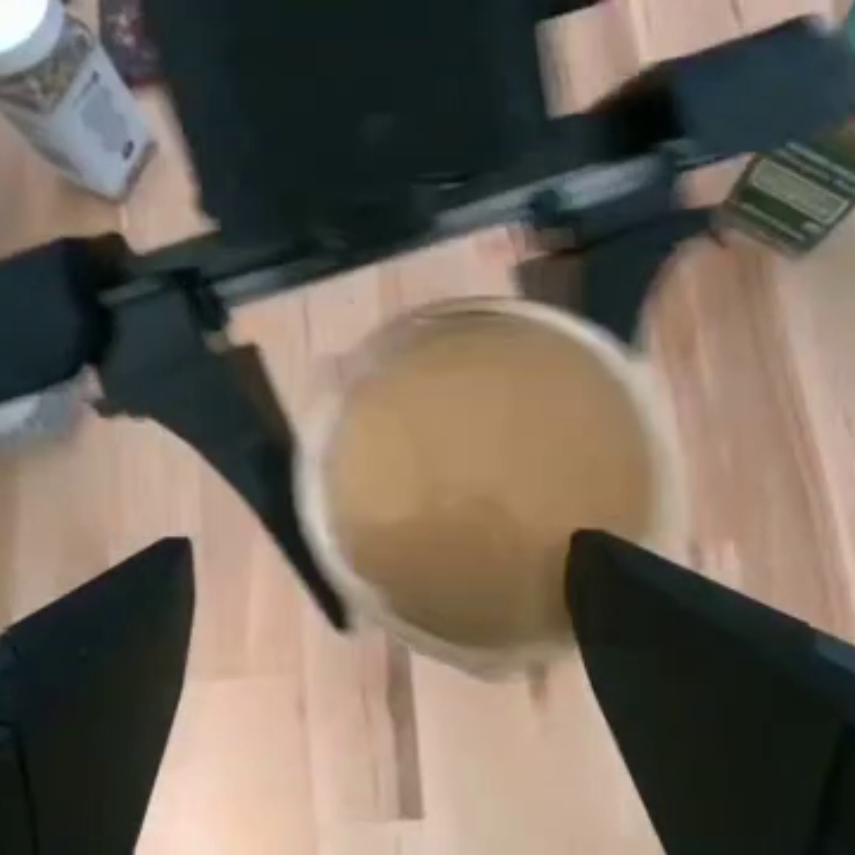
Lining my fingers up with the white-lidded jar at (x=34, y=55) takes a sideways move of 12.2 cm left.
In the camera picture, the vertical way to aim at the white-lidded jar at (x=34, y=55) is up.
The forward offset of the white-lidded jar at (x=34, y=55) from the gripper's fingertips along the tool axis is 23.1 cm.
